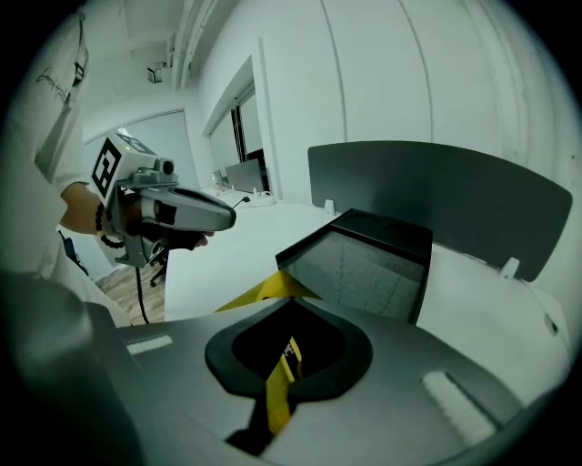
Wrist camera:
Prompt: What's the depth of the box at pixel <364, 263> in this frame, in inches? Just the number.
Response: 7.8

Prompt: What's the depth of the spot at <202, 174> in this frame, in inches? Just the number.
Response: 89.8

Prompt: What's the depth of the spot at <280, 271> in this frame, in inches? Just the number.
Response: 8.9

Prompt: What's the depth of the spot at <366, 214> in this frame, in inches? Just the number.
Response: 12.1

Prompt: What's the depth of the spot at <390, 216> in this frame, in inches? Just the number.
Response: 13.6

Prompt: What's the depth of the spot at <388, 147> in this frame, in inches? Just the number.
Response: 10.6

